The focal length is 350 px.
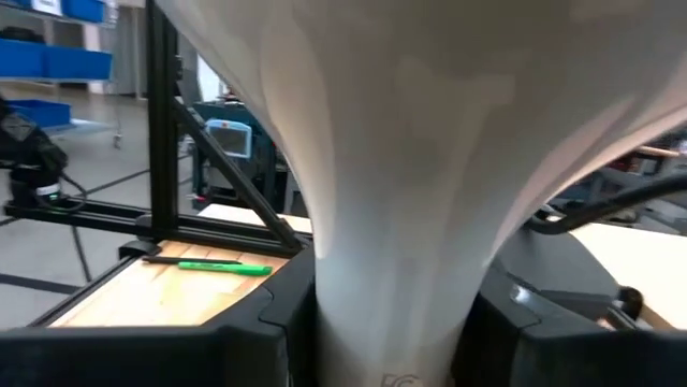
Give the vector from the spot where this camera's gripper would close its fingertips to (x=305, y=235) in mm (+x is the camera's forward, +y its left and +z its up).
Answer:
(468, 76, -50)

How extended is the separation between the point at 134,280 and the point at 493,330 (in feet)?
1.606

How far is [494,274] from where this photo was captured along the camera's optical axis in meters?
0.081

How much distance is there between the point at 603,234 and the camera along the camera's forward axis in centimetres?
83.9

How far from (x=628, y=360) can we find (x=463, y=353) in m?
0.042

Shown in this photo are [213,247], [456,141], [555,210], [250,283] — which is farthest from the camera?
[213,247]

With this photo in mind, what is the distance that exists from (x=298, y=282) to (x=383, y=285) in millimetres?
21

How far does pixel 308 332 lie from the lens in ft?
0.240

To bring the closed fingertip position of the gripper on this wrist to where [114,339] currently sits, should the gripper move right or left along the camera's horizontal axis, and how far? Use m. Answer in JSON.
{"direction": "left", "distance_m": 0.033}

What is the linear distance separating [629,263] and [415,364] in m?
0.846

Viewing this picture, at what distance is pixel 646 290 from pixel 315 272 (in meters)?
0.758

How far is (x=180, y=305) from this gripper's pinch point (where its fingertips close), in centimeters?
38.4

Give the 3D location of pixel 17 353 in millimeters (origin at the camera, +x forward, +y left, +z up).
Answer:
(34, 32, -16)

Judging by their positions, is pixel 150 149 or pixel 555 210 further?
pixel 150 149

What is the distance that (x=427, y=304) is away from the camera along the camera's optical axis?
0.066 meters

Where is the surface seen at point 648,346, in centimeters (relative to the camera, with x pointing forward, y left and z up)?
(3.7, -3.3, -1.6)

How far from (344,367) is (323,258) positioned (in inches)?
1.00

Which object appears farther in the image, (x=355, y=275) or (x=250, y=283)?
(x=250, y=283)

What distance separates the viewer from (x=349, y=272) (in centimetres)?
6.5

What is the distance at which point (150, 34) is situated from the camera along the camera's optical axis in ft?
1.544

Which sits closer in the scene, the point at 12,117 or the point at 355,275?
the point at 355,275

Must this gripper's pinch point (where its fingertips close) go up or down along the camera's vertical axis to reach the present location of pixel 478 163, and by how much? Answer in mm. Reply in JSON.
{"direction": "up", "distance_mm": 23}

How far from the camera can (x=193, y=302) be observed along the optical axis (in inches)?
16.59

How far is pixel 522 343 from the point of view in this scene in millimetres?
58

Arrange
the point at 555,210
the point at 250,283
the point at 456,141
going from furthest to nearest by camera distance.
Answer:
the point at 250,283 > the point at 555,210 > the point at 456,141

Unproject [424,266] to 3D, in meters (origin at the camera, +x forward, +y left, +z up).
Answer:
(0.061, -0.014, -0.013)

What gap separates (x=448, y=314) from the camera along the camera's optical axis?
0.224 feet
